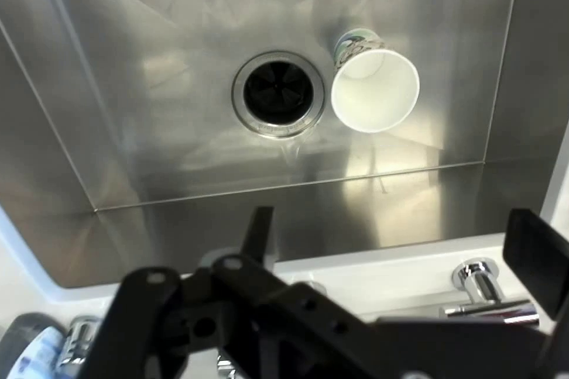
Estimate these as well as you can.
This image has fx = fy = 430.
To carry the drain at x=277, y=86 over to the cup, should the arm head toward the left side of the frame?
No.
The cup should sit in the middle of the final image. Adding canvas is not allowed, only trimming: which side, right or left?
Left.
